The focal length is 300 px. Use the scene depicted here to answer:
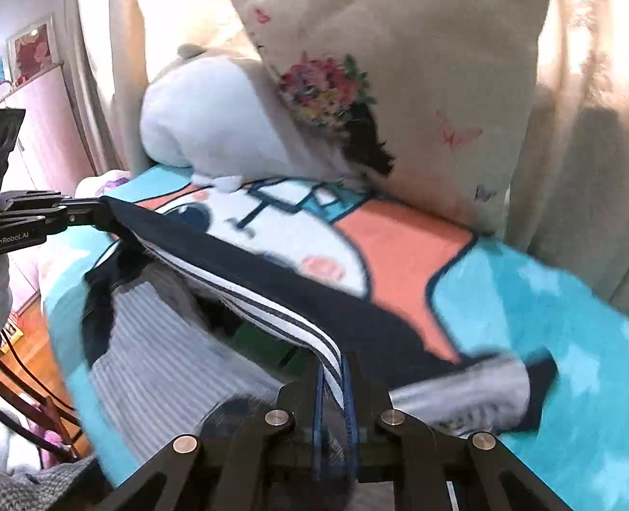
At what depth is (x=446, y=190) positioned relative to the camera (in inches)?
10.98

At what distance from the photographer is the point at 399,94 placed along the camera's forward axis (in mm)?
220

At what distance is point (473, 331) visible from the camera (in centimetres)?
21.4

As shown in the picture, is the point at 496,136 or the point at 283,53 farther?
the point at 283,53

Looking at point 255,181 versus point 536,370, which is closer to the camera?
point 536,370

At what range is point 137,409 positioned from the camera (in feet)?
0.574

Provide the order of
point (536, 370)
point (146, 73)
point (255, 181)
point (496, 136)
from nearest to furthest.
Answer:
1. point (536, 370)
2. point (496, 136)
3. point (255, 181)
4. point (146, 73)

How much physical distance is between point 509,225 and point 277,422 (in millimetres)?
336

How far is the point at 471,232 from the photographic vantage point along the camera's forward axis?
0.300m

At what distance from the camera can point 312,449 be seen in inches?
2.48

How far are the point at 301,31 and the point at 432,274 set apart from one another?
26.8 cm

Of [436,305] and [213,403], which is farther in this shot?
[436,305]

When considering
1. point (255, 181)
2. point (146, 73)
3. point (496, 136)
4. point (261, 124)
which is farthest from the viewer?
point (146, 73)

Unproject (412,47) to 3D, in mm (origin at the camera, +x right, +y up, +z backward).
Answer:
(73, 163, -179)

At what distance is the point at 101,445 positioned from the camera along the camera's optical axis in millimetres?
151

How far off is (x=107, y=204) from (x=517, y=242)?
1.397 ft

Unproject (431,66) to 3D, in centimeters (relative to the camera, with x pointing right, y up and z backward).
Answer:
(8.8, 15.0, -18.3)

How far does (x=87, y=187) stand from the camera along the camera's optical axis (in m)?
0.980

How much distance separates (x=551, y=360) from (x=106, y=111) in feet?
5.378

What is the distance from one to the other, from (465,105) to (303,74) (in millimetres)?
165

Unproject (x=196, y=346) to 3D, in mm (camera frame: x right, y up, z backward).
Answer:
(-95, -71, -216)

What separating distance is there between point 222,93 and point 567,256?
484 mm

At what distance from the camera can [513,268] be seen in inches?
10.11
